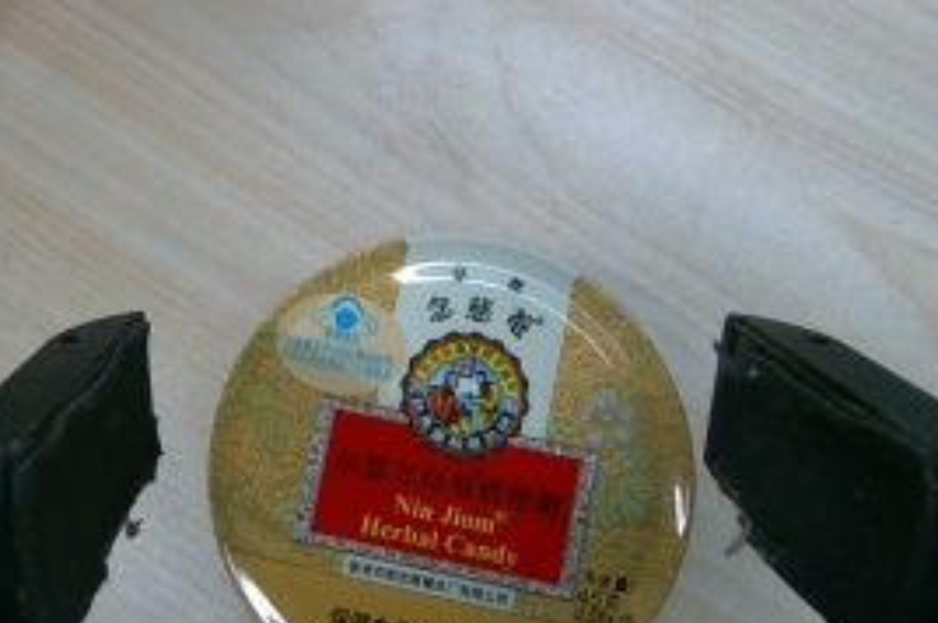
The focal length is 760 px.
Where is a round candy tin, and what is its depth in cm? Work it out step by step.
Pixel: (453, 463)
Opposite edges: (211, 481), (691, 481)
Size in pixels = 691 - 211 = 480 px
Real size ≈ 6.8 cm
Depth = focal length * real size / size in pixels = 760 * 6.8 / 480 = 10.8 cm
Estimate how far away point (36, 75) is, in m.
0.14
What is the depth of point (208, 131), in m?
0.14
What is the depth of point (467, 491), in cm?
10.8
